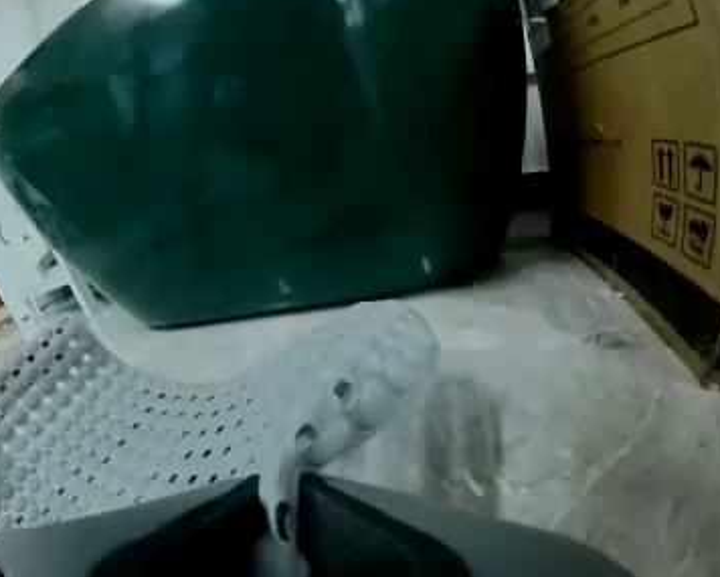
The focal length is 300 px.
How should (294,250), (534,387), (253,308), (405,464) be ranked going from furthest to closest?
(253,308)
(294,250)
(534,387)
(405,464)

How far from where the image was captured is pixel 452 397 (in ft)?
0.859

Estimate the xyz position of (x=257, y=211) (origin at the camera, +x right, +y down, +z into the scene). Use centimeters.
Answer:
(-13.1, -10.5, 38.6)

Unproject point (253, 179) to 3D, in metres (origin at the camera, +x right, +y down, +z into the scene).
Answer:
(-0.127, -0.141, 0.360)

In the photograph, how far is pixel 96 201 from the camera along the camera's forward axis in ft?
1.216

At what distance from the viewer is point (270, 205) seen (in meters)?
0.382

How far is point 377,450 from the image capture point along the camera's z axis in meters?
0.221

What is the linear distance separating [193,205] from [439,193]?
12.87 inches

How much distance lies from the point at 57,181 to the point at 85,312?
849 millimetres

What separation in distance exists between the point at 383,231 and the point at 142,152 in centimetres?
34.3

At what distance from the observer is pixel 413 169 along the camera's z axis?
36.0cm

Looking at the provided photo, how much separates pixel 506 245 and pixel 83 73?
2.425 ft

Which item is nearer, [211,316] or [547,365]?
[547,365]

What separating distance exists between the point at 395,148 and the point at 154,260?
1.336ft

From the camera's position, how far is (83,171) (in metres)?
0.341

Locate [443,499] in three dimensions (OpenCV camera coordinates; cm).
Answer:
(6.2, 13.4, 17.6)

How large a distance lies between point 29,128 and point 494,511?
74.4cm

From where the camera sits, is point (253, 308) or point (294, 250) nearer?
point (294, 250)

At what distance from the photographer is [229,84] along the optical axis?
29.5 cm

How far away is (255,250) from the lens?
42.0 centimetres

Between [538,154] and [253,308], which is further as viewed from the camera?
[538,154]

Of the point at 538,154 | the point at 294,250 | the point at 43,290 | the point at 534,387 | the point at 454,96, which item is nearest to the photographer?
the point at 534,387

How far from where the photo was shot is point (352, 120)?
323 millimetres
